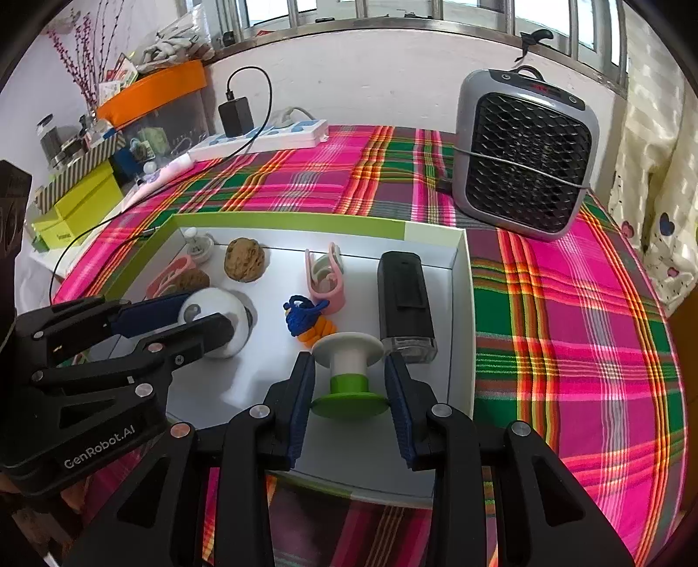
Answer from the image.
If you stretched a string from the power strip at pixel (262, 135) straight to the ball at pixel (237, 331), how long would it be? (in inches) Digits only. 13.5
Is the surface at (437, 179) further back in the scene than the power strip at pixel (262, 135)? no
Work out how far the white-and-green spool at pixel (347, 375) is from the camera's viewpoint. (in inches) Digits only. 4.2
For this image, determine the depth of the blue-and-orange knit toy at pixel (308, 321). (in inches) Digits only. 5.5
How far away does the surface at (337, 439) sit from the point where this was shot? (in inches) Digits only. 4.5
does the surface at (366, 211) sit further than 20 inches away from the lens no
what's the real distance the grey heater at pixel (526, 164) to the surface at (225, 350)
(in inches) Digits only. 9.3
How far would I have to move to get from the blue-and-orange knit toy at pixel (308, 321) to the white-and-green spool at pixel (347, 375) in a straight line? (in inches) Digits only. 1.7
